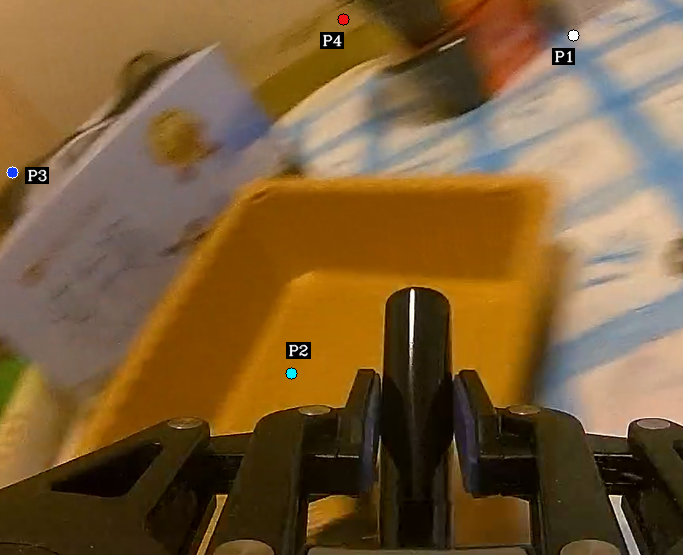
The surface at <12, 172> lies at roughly 49 inches from the camera.
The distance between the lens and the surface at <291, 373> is 14 inches.
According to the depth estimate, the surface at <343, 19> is 36 inches from the camera.
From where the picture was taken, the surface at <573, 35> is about 21 inches away.
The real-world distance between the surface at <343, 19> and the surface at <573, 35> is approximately 19 inches.
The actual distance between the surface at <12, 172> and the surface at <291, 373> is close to 47 inches.
